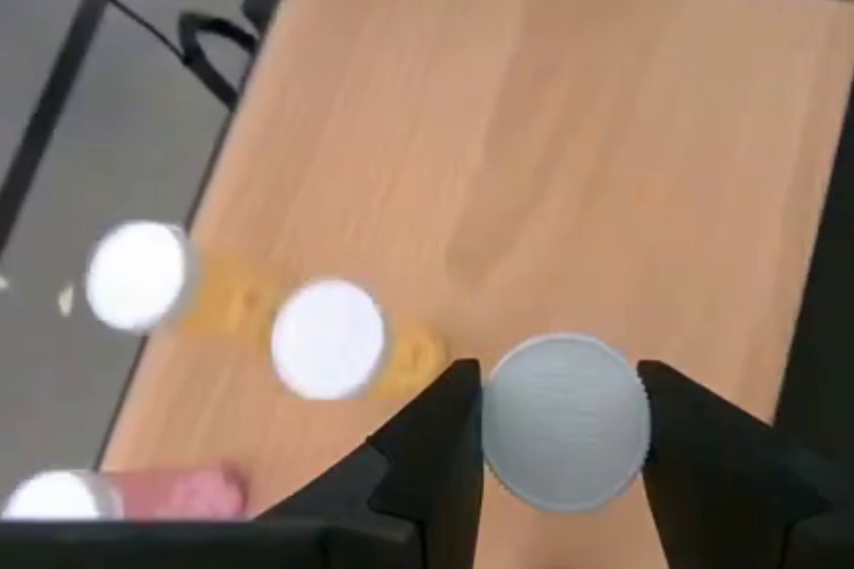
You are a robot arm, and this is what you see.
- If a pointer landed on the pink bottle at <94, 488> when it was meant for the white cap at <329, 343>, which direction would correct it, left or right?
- Right.
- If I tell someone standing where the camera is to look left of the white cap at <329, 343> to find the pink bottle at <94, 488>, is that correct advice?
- Yes.
